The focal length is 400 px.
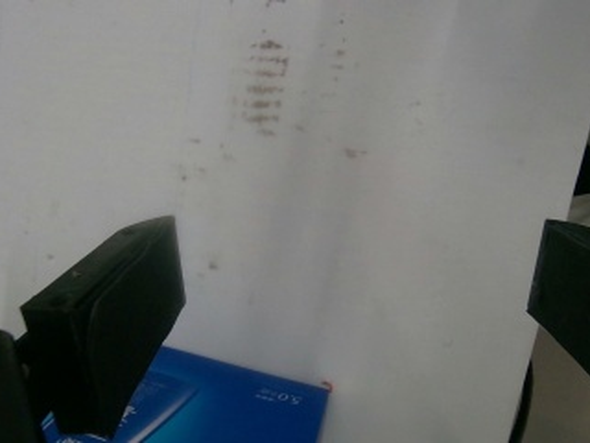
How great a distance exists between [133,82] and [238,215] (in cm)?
14.0

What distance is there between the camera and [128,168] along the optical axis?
344mm

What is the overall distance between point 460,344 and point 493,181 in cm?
12.6

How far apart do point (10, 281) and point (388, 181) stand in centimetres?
35.4

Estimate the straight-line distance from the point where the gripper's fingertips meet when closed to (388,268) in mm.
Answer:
204

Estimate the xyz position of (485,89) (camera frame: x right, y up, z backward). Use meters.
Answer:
(0.137, 0.095, -0.280)

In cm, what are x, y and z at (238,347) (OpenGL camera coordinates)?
(-4.7, -10.6, -33.9)

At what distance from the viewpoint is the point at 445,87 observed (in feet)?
0.937

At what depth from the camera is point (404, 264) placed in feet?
0.996

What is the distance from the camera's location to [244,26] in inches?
12.29

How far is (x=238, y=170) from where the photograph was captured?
324mm

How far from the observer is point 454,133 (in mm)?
287

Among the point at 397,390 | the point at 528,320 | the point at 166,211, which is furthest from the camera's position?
the point at 166,211

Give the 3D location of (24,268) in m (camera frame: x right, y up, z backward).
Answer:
(-0.246, -0.043, -0.376)

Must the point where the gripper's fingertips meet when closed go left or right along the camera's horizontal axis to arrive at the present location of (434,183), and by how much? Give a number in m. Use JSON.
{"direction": "right", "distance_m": 0.088}

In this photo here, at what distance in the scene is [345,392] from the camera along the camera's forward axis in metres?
0.323

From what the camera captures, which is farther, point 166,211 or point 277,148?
point 166,211

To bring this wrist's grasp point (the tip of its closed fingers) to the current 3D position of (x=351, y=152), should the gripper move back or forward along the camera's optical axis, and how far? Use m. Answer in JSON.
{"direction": "forward", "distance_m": 0.191}

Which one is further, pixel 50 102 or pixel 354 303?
pixel 50 102

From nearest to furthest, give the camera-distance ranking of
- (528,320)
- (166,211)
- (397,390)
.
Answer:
1. (528,320)
2. (397,390)
3. (166,211)

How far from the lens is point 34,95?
14.03 inches

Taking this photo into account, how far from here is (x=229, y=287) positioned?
1.099 feet

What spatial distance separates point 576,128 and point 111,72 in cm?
36.2

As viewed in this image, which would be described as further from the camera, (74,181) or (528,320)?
(74,181)

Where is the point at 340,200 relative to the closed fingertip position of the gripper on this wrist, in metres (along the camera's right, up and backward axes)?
(0.020, 0.024, -0.196)

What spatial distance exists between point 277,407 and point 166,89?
10.29 inches

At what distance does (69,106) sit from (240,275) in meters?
0.207
